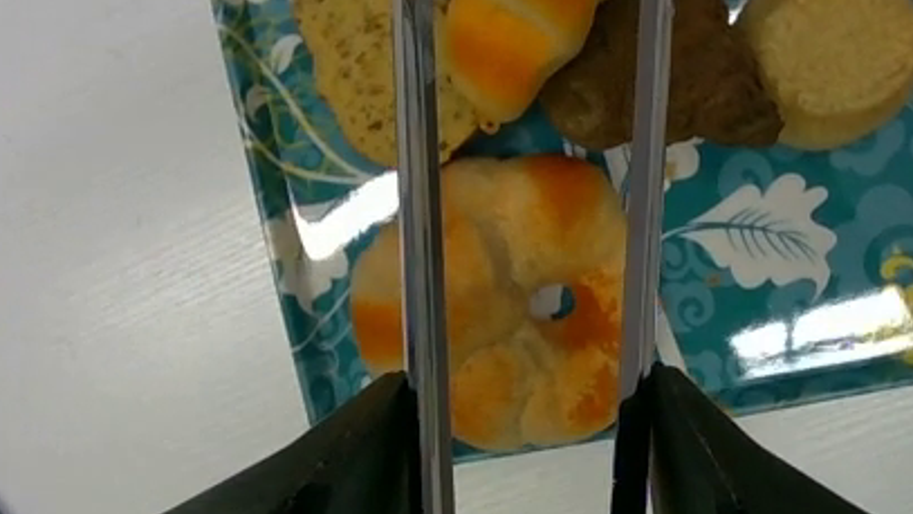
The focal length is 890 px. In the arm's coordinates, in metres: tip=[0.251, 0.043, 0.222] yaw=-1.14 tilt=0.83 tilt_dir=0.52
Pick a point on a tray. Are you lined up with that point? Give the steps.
Tray: pixel (824, 274)
Spot straight below the gripper: (601, 304)
Offset right in the image ≈ 0.082 m
Offset up in the image ≈ 0.009 m
Image right, in the arm's axes = (cos(yaw), sin(yaw)) = (cos(-1.14), sin(-1.14)) = (0.418, -0.909)
Image up, in the arm's axes = (-sin(yaw), cos(yaw)) = (0.909, 0.418)
Move = offset right * image right + offset up * image up = 0.082 * (0.418, -0.909) + 0.009 * (0.909, 0.418) = (0.042, -0.071) m
Target = tip + move = (0.251, 0.043) + (0.042, -0.071) = (0.293, -0.028) m
Length of the move = sqrt(0.042^2 + (-0.071)^2) = 0.082 m
Lined up (within 0.02 m)? 0.082 >= 0.02, so no
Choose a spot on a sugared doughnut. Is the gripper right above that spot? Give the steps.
Sugared doughnut: pixel (530, 223)
Spot straight below the gripper: (601, 304)
Offset right in the image ≈ -0.023 m
Offset up in the image ≈ 0.031 m
Image right, in the arm's axes = (cos(yaw), sin(yaw)) = (cos(-1.14), sin(-1.14)) = (0.418, -0.909)
Image up, in the arm's axes = (-sin(yaw), cos(yaw)) = (0.909, 0.418)
Move = offset right * image right + offset up * image up = -0.023 * (0.418, -0.909) + 0.031 * (0.909, 0.418) = (0.019, 0.034) m
Target = tip + move = (0.251, 0.043) + (0.019, 0.034) = (0.270, 0.077) m
Length of the move = sqrt(0.019^2 + 0.034^2) = 0.039 m
Lined up (within 0.02 m)? 0.039 >= 0.02, so no
